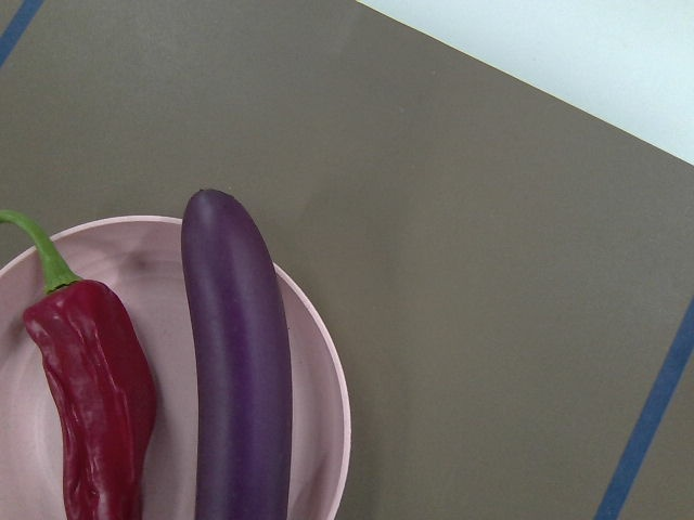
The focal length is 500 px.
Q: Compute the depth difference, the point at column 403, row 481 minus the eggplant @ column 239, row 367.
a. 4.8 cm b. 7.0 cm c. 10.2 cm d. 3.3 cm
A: a.
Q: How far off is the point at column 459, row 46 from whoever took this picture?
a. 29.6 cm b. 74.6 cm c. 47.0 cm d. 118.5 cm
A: a.
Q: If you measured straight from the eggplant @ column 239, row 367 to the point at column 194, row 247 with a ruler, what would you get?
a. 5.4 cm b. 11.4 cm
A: a.
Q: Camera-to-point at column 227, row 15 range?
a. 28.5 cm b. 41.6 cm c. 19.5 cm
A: a.
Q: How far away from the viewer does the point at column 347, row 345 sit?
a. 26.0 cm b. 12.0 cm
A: a.
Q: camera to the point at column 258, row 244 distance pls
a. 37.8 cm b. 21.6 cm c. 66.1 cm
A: b.
